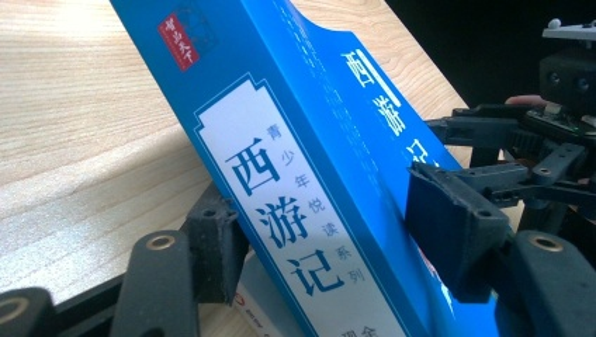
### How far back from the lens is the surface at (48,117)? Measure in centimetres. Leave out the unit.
11.6

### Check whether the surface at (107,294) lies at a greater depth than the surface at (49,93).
no

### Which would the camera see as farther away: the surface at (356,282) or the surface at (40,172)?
surface at (40,172)

